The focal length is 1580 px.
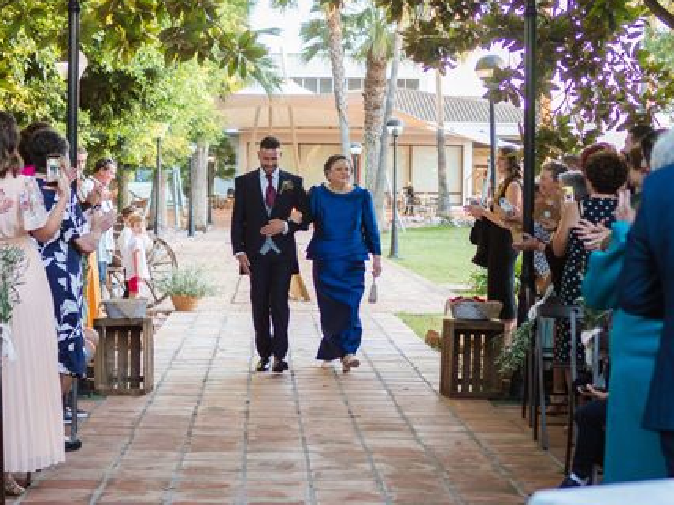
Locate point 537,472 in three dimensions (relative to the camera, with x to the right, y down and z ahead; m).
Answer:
(1.14, 1.25, 8.95)

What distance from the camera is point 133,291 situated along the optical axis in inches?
774

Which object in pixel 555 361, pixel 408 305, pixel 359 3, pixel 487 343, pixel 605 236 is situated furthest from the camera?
pixel 359 3

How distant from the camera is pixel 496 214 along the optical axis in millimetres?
13554

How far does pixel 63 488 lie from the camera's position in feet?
27.3

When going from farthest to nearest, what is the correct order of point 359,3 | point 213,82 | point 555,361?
point 359,3 > point 213,82 > point 555,361

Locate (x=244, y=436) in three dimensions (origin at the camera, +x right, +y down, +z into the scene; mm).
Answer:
(-594, 1188, 10125)

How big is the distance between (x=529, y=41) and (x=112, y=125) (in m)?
16.8

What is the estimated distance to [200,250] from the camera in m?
37.8

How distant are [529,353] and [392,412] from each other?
43.0 inches

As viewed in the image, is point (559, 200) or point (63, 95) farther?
point (63, 95)

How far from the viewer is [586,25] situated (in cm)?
1392

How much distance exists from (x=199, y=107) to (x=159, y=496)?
32987 mm

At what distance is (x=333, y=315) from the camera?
44.7 feet

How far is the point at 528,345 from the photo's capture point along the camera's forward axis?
11.1 metres

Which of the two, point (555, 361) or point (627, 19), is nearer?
point (555, 361)

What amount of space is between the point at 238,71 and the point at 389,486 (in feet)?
15.5

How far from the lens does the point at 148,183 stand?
229 feet

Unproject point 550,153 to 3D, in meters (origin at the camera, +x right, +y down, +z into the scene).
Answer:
(1.91, -0.89, 14.15)

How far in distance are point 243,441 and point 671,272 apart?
5.82 meters

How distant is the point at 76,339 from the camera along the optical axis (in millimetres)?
9363

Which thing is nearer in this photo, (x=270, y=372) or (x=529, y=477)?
(x=529, y=477)

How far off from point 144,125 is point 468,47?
55.5 ft
